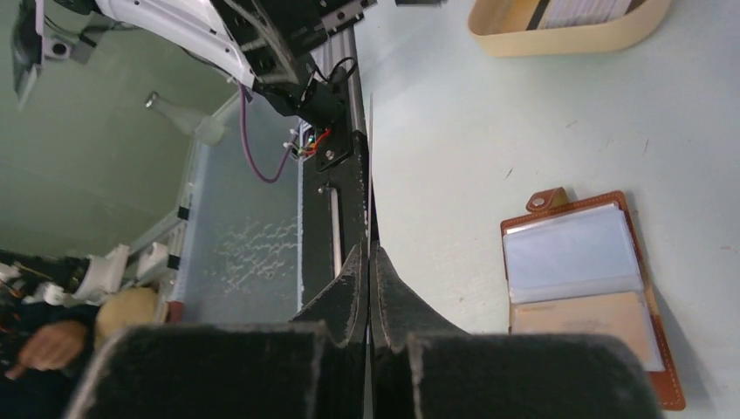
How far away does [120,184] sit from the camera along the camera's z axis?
60.14 inches

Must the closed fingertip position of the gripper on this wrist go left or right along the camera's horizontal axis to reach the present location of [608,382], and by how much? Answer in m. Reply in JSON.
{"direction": "right", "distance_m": 0.021}

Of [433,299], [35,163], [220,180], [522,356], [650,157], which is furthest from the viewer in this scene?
[35,163]

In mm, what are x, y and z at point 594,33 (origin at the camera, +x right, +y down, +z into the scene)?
(198, -157, 332)

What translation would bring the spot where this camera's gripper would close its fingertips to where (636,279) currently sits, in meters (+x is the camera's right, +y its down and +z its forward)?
(0.190, 0.033, 0.117)

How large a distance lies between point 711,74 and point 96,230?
1981 mm

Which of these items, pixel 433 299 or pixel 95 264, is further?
pixel 95 264

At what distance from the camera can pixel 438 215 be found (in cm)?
41.2

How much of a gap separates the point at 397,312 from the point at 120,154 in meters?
1.712

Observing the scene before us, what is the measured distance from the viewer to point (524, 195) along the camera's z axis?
357 mm

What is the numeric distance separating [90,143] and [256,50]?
1.511 meters

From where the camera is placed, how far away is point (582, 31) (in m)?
0.336

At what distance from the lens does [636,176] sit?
30.1 centimetres

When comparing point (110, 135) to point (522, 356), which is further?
point (110, 135)

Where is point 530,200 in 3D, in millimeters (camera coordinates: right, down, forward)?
(137, -8, 327)

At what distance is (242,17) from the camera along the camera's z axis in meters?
0.241

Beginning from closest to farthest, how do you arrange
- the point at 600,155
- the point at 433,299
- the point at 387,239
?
the point at 600,155
the point at 433,299
the point at 387,239

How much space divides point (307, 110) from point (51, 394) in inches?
33.36

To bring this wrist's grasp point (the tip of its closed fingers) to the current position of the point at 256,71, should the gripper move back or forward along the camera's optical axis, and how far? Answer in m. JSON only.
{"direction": "forward", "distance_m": 0.113}

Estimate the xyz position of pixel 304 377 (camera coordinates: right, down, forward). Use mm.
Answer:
(-6, 14, 31)

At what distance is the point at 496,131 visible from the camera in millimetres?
405

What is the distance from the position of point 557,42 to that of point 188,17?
407 millimetres

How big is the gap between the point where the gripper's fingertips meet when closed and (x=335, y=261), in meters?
0.343

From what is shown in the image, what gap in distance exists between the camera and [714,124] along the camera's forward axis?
280 millimetres

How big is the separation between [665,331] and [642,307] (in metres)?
0.022

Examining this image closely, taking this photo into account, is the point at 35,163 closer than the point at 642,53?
No

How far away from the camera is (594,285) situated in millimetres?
282
